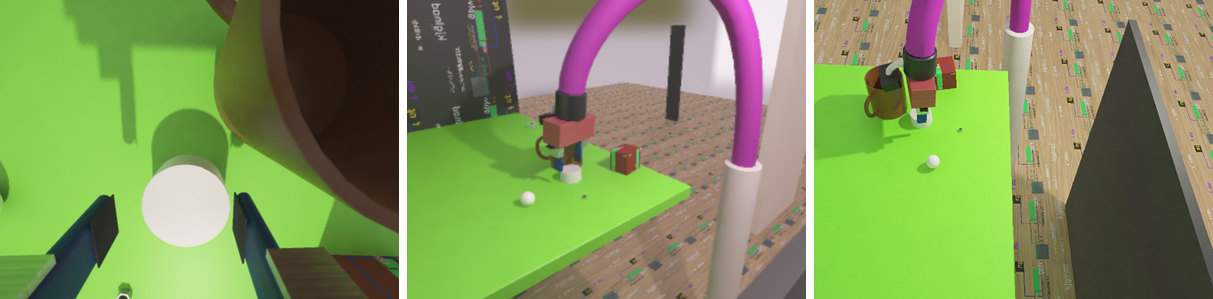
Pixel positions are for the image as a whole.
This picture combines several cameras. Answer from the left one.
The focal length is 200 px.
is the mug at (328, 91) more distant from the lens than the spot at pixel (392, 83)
yes
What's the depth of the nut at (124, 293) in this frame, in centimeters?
approximately 15 centimeters
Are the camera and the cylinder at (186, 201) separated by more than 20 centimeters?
no
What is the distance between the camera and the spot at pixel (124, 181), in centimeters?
approximately 14 centimeters
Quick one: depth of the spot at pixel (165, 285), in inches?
approximately 6 inches
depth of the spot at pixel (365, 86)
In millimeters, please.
approximately 109 millimeters
